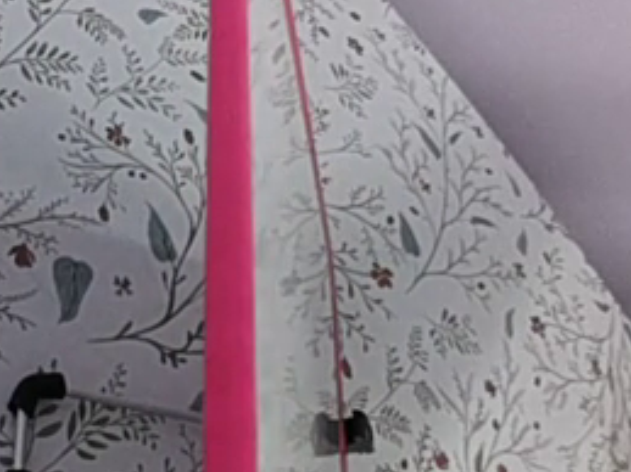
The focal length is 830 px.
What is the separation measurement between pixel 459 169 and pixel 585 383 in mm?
189

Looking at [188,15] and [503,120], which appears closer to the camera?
[188,15]

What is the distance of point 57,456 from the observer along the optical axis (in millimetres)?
305

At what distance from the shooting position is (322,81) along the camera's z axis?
0.562m

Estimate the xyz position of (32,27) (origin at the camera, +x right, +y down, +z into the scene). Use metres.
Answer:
(-0.147, -0.111, 0.411)

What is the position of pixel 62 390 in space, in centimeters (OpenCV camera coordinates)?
(-10.1, 6.2, 31.9)

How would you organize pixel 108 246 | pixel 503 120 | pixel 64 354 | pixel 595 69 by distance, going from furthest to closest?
pixel 503 120
pixel 595 69
pixel 108 246
pixel 64 354

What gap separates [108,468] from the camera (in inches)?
12.50

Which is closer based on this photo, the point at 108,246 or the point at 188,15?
the point at 108,246

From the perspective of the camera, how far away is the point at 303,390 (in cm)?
40.4

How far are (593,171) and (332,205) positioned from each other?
0.341 m

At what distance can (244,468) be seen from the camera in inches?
3.64

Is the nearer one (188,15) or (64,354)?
(64,354)

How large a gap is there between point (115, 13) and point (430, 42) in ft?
1.229

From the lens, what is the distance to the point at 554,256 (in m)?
0.665

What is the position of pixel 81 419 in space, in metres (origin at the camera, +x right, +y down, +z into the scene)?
(-0.094, 0.074, 0.321)

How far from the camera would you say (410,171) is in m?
0.579

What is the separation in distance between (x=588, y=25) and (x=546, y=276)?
0.224 metres

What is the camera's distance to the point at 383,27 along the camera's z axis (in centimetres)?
66.6

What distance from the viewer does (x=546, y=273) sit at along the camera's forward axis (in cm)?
64.3

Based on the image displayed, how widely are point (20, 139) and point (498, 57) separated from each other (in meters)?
0.487

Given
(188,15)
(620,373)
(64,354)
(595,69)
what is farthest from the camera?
(595,69)

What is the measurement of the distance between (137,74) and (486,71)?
1.304 ft
